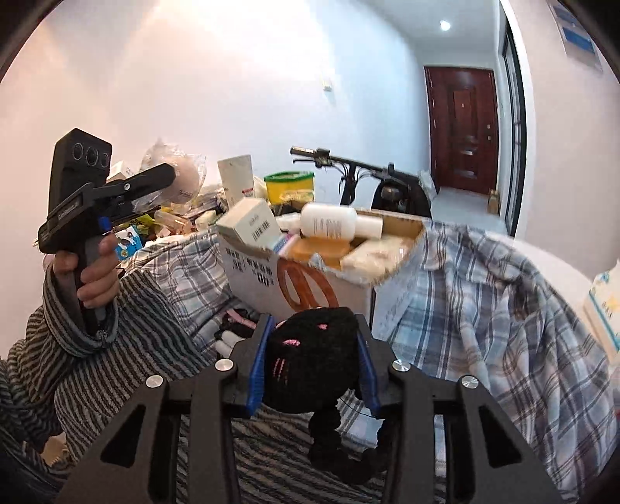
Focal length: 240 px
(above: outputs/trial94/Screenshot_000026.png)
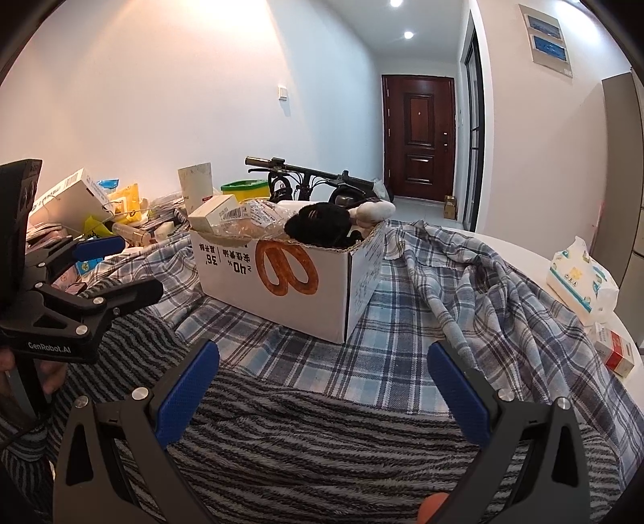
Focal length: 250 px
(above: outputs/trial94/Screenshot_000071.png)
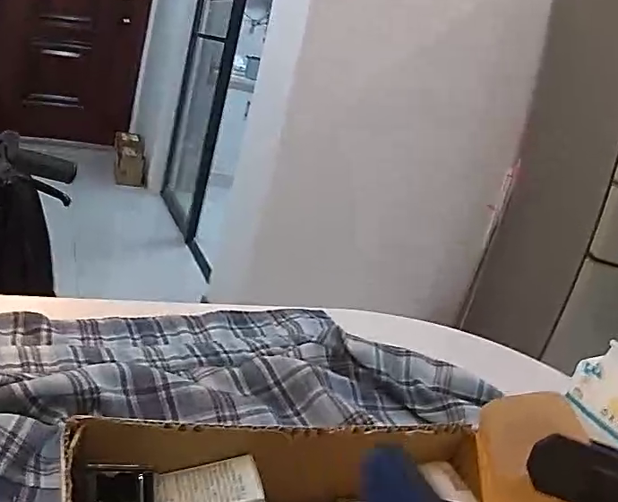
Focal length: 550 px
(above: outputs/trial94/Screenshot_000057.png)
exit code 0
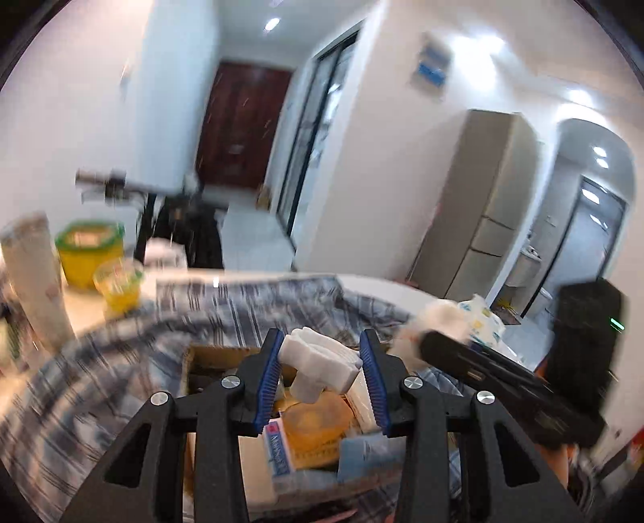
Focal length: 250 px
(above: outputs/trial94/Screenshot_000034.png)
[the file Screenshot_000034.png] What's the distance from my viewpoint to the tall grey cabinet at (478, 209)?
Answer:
141.5 cm.
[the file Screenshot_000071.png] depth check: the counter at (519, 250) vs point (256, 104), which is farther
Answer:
Point (256, 104).
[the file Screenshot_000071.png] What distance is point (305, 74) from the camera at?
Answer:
137.5 cm.
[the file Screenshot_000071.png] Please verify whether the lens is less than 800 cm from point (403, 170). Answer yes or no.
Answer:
Yes.
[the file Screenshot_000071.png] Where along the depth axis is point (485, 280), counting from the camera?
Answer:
28.6 cm.
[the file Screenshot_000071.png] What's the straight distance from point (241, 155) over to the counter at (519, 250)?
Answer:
120.0 cm.
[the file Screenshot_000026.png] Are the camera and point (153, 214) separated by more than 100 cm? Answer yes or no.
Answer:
No.
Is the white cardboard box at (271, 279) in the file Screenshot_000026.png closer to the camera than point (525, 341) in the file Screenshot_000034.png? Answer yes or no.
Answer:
Yes.
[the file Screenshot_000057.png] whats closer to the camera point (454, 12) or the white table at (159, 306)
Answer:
The white table at (159, 306).
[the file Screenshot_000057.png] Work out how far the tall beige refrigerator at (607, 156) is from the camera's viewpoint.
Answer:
157.2 cm.
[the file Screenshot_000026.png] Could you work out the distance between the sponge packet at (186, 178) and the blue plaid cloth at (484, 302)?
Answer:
35.2 cm.
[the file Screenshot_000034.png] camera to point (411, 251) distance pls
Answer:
193.8 cm.
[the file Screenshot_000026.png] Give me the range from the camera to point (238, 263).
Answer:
25.9 cm.
